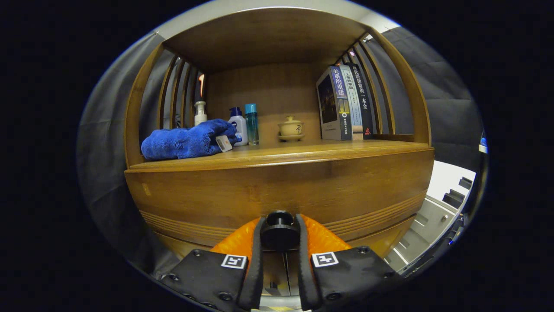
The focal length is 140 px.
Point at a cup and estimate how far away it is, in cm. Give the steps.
Position in the image: (291, 128)
Edge pixels: (279, 128), (303, 128)
Apparent span = 303 − 279 = 24 px
Physical span ≈ 7.5 cm
Distance = focal length × physical span ÷ apparent span = 140 × 7.5 ÷ 24 = 43.8 cm
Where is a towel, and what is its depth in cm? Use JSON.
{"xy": [188, 141], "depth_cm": 18.2}
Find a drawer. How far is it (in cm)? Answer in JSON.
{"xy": [277, 195], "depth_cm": 14.4}
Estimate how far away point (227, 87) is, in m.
0.460
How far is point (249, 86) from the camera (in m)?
0.463
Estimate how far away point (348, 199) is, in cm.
14.7
